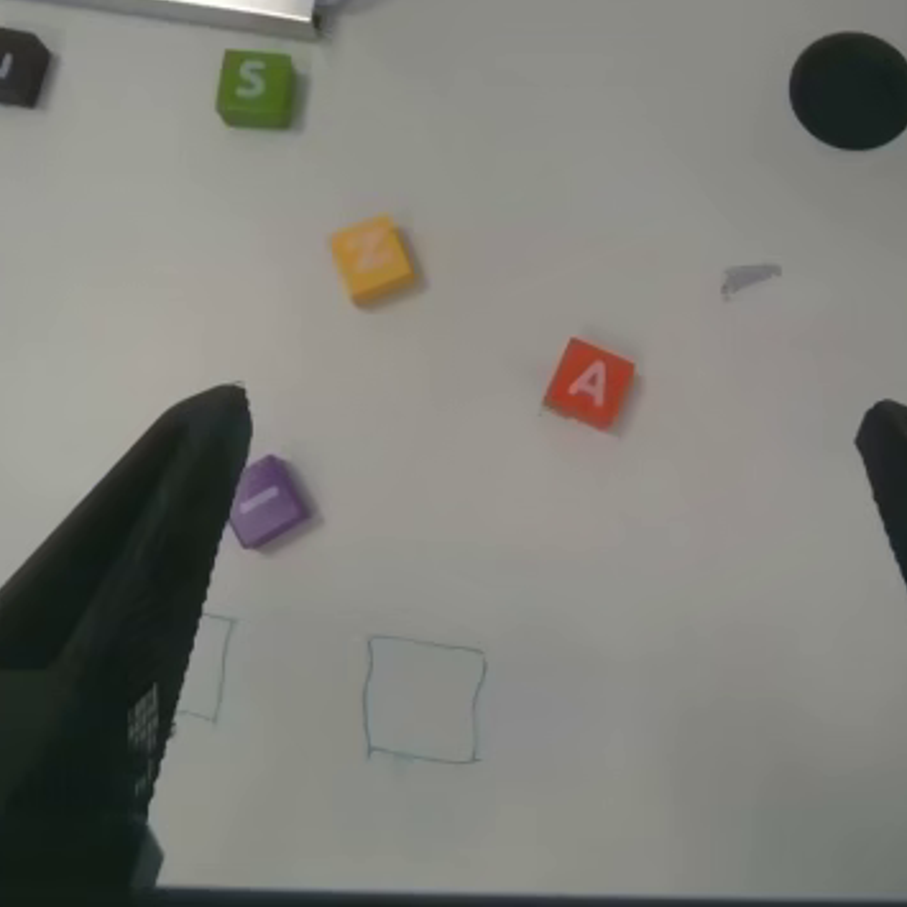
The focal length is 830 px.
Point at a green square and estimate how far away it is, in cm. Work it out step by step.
Position in the image: (259, 75)
Endpoints: (254, 127), (259, 51)
Span in the image = √((259 − 254)² + (127 − 51)²) = 76 px
Physical span ≈ 3.4 cm
Depth = focal length × physical span ÷ span in the image = 830 × 3.4 ÷ 76 = 37.1 cm
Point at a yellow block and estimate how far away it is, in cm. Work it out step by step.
Position in the image: (369, 246)
Endpoints: (358, 226), (386, 292)
Span in the image = √((386 − 358)² + (292 − 226)²) = 72 px
Physical span ≈ 3.2 cm
Depth = focal length × physical span ÷ span in the image = 830 × 3.2 ÷ 72 = 36.9 cm
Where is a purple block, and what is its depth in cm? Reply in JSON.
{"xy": [272, 509], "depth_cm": 34.7}
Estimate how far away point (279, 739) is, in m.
0.349
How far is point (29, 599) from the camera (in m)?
0.083
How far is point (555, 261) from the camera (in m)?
0.375
